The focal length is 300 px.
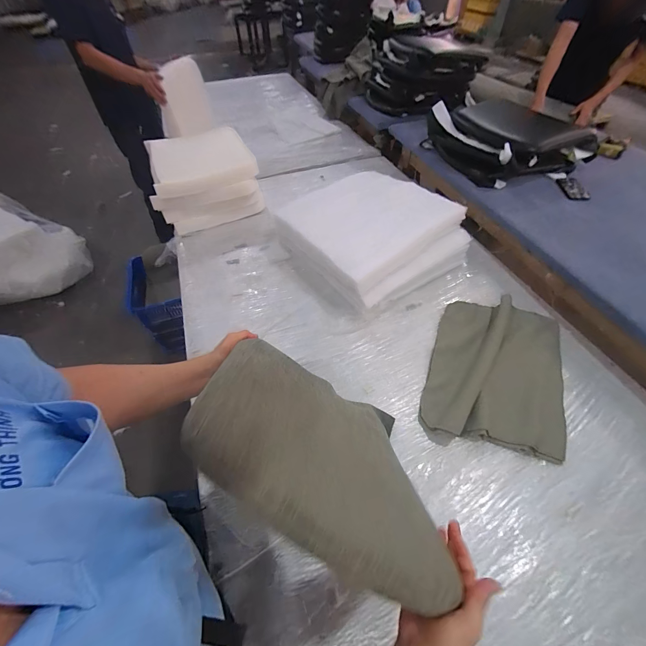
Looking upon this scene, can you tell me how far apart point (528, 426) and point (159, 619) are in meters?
0.84

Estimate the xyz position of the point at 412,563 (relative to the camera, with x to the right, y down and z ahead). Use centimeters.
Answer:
(10.9, 29.5, 36.3)

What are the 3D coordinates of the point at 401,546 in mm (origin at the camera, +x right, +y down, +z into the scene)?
(99, 281, 372)

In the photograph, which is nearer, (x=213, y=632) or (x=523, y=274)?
(x=213, y=632)

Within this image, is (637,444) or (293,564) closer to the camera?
(293,564)

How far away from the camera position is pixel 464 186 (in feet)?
4.36

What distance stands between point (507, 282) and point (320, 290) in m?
0.70

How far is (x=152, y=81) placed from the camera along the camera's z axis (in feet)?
4.51

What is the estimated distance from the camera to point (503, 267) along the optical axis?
1.18 meters

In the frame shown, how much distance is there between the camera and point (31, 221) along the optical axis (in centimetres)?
204.8

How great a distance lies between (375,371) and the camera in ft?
2.87

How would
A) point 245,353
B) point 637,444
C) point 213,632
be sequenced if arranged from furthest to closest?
1. point 637,444
2. point 245,353
3. point 213,632

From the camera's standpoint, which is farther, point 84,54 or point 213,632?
point 84,54

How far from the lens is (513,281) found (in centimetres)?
110.6

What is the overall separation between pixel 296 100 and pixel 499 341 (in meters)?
2.42

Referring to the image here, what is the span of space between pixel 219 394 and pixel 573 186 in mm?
1550

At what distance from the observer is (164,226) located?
2111 millimetres

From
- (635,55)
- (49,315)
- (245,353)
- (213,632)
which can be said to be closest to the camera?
(213,632)

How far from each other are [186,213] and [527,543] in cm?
146.9

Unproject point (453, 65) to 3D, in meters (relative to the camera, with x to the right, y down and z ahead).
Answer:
(0.655, -1.294, 1.486)

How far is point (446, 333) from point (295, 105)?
224.0 cm

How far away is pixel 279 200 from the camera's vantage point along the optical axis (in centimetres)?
149.3

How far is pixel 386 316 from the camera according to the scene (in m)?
0.98
